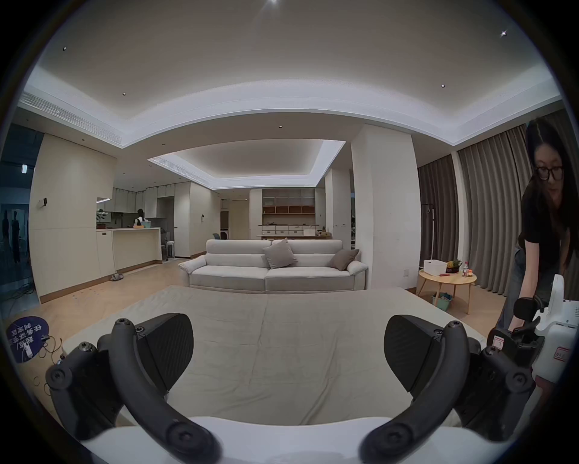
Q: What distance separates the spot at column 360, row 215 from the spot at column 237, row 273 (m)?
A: distance from the spot at column 360, row 215 to the spot at column 237, row 273 is roughly 1.91 m
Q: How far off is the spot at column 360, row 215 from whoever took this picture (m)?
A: From the lens, the spot at column 360, row 215 is about 2.29 m away.
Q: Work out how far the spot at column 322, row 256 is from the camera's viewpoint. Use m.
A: The picture puts the spot at column 322, row 256 at a depth of 2.61 m.
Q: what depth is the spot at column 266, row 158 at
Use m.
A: By my estimate, the spot at column 266, row 158 is 3.94 m from the camera.
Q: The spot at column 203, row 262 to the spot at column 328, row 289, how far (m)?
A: Measured in 3D, the distance from the spot at column 203, row 262 to the spot at column 328, row 289 is 2.01 m.
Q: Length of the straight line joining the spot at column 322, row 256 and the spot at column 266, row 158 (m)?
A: The spot at column 322, row 256 and the spot at column 266, row 158 sit about 2.78 m from each other.
